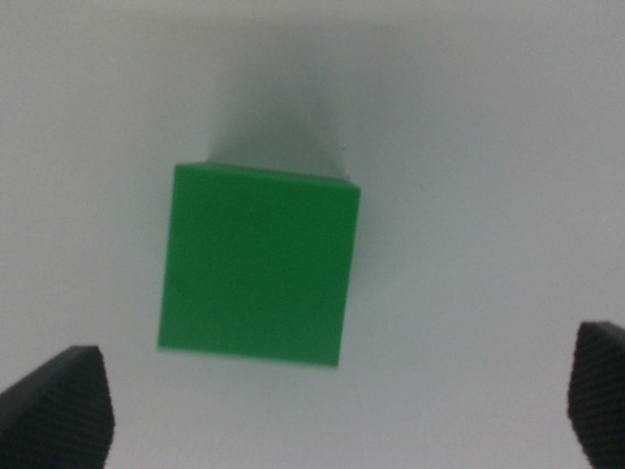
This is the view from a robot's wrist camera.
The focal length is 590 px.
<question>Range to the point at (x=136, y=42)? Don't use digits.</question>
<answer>twenty centimetres</answer>
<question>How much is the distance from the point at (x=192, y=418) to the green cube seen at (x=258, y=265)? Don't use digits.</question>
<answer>nine centimetres</answer>
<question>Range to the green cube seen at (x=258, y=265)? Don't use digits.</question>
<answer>sixteen centimetres</answer>
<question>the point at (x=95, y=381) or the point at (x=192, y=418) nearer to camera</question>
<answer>the point at (x=95, y=381)</answer>
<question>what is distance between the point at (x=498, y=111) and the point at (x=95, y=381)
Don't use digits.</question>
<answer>fifteen centimetres</answer>
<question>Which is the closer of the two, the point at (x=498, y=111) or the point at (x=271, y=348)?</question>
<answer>the point at (x=271, y=348)</answer>
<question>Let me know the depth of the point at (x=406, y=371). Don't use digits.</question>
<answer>twenty-one centimetres</answer>
